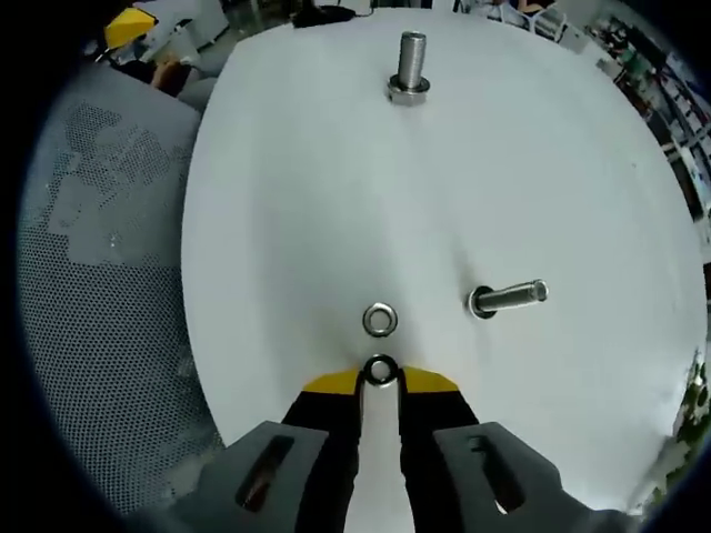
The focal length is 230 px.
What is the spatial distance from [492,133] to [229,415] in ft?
0.96

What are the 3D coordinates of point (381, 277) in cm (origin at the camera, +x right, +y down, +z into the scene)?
(0.5, 0.6, 13.0)

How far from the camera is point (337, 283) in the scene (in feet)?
0.43

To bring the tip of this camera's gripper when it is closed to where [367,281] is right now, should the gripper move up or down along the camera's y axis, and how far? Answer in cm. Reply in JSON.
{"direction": "up", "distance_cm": 4.7}

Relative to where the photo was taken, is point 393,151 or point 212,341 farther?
point 393,151

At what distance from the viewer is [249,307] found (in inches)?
5.03

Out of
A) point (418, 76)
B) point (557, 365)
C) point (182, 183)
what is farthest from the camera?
point (182, 183)

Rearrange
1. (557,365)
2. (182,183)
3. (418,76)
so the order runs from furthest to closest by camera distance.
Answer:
(182,183) → (418,76) → (557,365)

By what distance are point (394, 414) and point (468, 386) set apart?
1.77 inches

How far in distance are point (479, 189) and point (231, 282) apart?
17.5 centimetres

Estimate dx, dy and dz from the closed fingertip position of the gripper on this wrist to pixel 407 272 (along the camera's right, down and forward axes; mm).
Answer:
(8, -52, 3)

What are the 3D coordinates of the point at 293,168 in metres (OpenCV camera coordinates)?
(-0.055, -0.069, 0.149)

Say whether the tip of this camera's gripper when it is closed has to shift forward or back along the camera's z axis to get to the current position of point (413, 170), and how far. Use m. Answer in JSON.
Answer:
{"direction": "forward", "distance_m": 0.018}

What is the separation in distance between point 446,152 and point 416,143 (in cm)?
2.3

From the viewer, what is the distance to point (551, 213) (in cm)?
13.9

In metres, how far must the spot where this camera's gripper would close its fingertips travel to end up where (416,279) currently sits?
0.05

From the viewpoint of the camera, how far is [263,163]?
5.95 inches

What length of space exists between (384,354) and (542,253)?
12.5cm

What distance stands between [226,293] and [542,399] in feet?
0.73

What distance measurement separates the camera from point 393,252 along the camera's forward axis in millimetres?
134

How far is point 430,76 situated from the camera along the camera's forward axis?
17.5 cm

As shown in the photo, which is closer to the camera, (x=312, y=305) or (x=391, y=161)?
(x=312, y=305)

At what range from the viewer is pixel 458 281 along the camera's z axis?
0.423ft

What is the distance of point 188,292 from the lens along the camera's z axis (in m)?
0.13

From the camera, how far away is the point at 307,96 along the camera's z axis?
16.9cm

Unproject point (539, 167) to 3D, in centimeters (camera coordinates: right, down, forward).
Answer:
(14.1, -8.4, 14.9)

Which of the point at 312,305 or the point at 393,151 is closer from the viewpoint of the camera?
the point at 312,305
